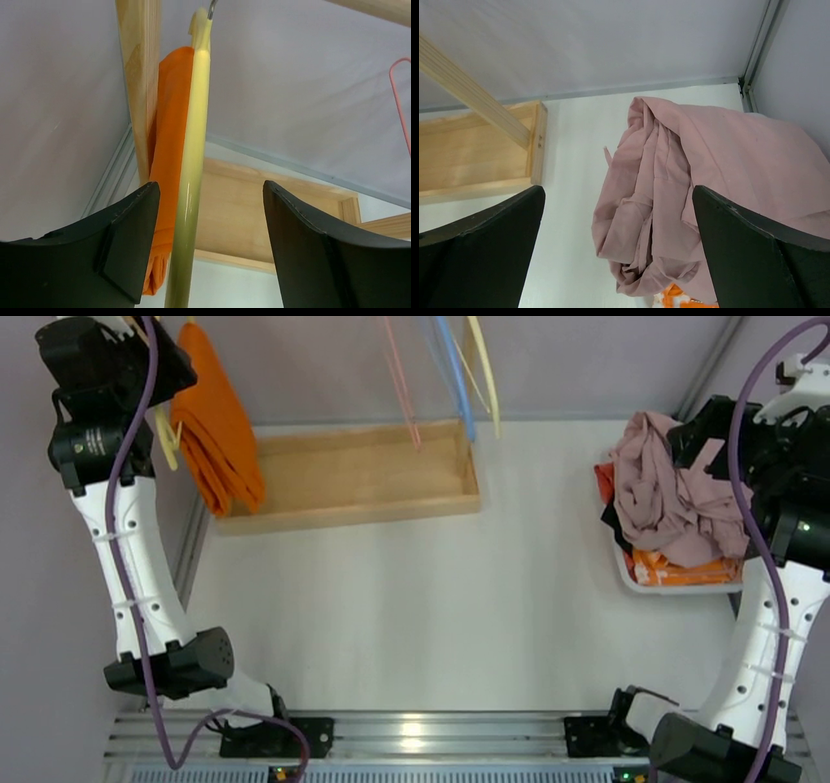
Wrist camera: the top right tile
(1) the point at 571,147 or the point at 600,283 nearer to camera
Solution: The point at 571,147 and the point at 600,283 differ in depth, and the closer of them is the point at 600,283.
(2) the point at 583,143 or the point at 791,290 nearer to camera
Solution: The point at 583,143 and the point at 791,290 differ in depth, and the closer of them is the point at 791,290.
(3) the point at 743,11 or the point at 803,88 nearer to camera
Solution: The point at 743,11 and the point at 803,88 differ in depth, and the closer of them is the point at 803,88.
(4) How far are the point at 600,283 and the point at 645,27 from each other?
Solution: Measured in 3D, the distance from the point at 600,283 to the point at 645,27 is 54.7 cm.
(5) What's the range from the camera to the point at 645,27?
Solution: Relative to the camera, the point at 645,27 sits at a depth of 55.4 cm.
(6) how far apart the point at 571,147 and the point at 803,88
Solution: The straight-line distance between the point at 571,147 and the point at 803,88 is 50.7 cm.
